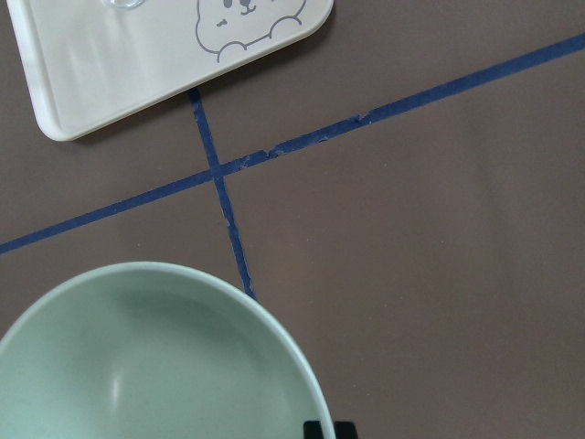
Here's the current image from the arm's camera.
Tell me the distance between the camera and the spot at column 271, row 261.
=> about 359 millimeters
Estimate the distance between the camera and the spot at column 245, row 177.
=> about 363 millimeters
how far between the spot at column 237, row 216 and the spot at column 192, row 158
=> about 67 millimeters
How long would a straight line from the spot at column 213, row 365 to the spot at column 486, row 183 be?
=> about 228 millimeters
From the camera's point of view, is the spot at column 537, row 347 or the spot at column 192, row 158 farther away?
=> the spot at column 192, row 158
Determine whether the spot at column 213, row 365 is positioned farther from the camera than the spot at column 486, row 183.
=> no
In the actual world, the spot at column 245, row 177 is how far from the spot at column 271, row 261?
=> about 75 millimeters
